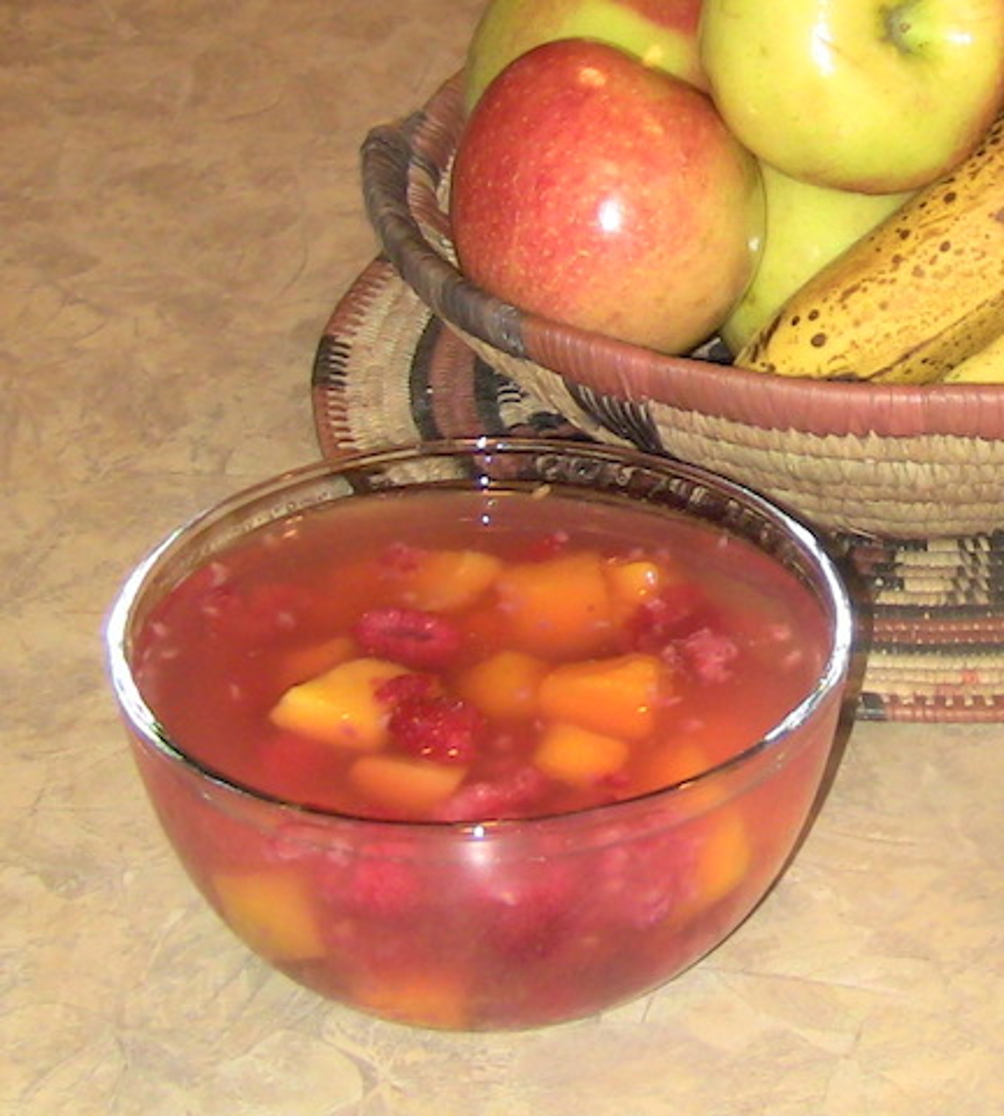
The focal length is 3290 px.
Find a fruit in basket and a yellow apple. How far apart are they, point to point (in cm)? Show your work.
Fruit in basket: pixel (605, 198), depth ≈ 80.6 cm
Yellow apple: pixel (800, 242), depth ≈ 84.1 cm
Difference in the image plane ≈ 5.2 cm
Depth difference = 84.1 − 80.6 = 3.5 cm
Straight-line distance = √(difference in the image plane² + depth difference²) = √(5.2² + 3.5²) = 6.3 cm
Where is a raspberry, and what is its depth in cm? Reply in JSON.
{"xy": [498, 796], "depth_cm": 65.1}
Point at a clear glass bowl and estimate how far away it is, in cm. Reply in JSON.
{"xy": [491, 873], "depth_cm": 63.3}
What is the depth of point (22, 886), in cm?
73.6
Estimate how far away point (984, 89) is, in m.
0.80
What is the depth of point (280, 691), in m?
0.68
